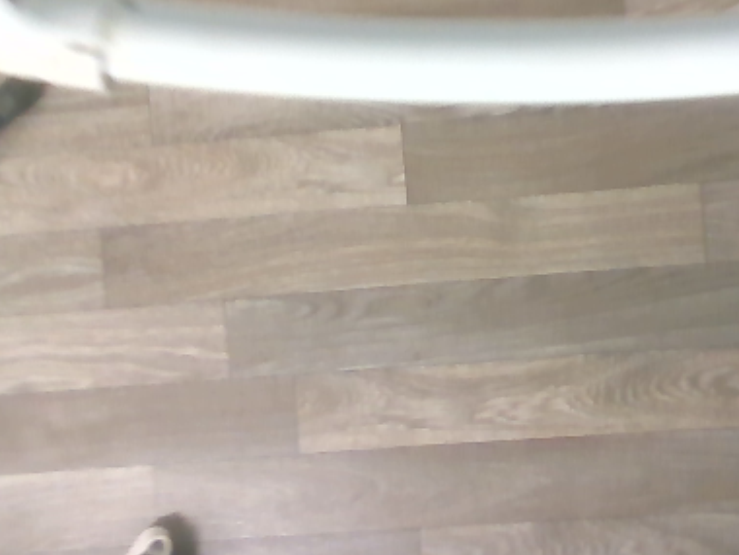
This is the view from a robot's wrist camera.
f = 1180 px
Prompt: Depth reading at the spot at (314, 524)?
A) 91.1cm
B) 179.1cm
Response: A

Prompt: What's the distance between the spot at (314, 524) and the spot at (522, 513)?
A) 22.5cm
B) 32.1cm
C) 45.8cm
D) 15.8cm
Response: D

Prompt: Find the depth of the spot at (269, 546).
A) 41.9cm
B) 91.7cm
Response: B

